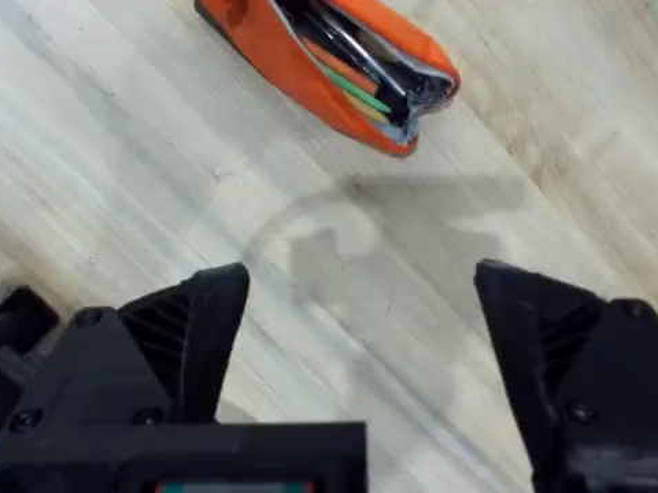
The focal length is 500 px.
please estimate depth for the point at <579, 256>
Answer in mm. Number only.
466

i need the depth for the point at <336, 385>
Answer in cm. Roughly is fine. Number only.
49

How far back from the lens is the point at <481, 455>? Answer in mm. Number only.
502

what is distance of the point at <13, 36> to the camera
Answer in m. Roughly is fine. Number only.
0.45

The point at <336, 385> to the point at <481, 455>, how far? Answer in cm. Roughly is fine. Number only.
17

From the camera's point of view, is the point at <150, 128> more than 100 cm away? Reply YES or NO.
NO.

